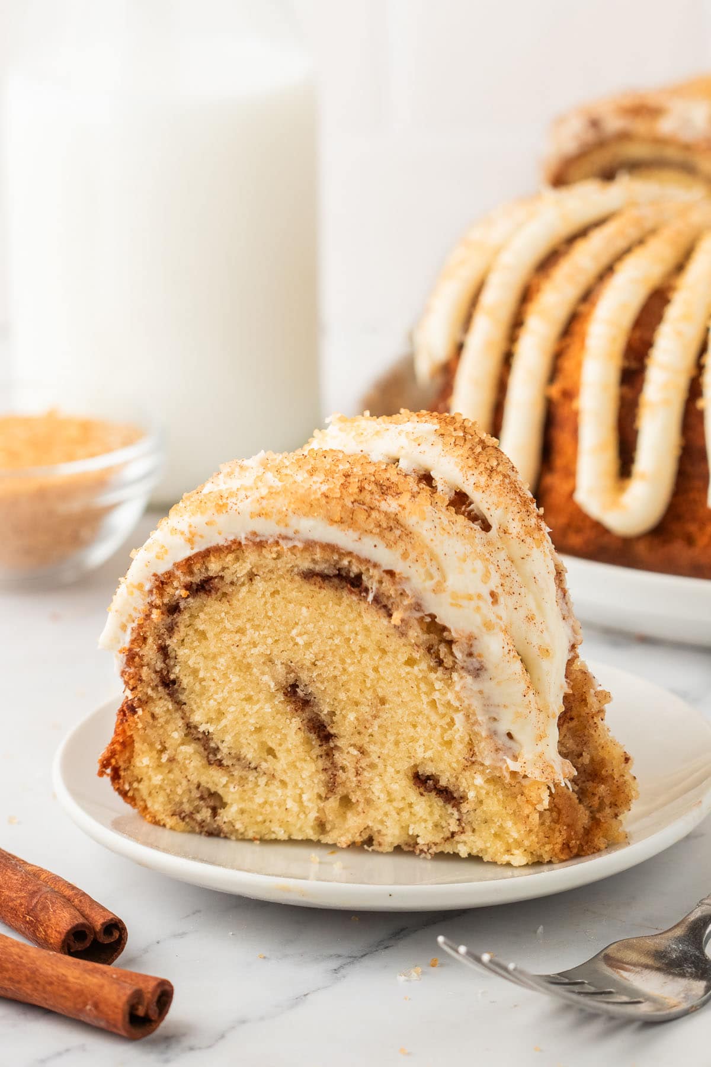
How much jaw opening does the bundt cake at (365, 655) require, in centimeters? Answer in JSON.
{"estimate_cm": 9.5}
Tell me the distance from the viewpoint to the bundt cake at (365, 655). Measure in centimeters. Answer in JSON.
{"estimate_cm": 36.1}
